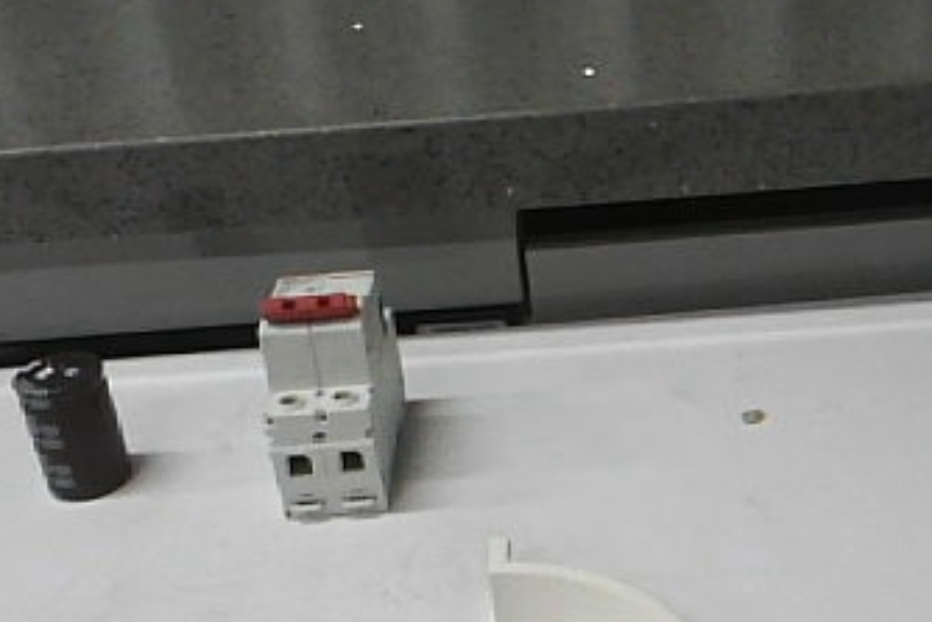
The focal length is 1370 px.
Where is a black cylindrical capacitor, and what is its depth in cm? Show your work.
Location: (65, 394)
Opposite edges: (51, 355), (98, 495)
Size in pixels = sqrt((98 - 51)**2 + (495 - 355)**2) = 148 px
Real size ~ 5.2 cm
Distance from the camera = focal length * real size / size in pixels = 1370 * 5.2 / 148 = 48.1 cm
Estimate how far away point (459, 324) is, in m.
0.596
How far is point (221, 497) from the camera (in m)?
0.490
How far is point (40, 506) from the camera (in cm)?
49.4
